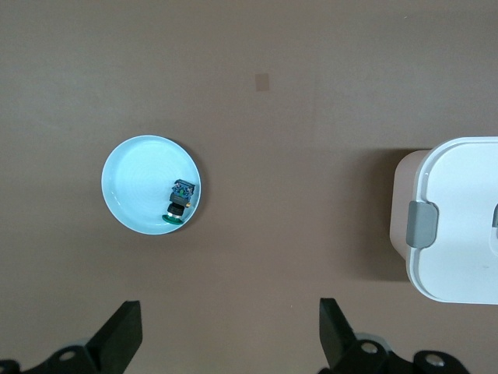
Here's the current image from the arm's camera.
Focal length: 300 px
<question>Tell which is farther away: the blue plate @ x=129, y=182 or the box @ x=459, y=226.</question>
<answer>blue plate</answer>
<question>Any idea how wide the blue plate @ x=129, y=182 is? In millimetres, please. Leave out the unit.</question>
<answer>184</answer>
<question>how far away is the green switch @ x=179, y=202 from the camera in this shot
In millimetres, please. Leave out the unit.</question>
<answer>542</answer>
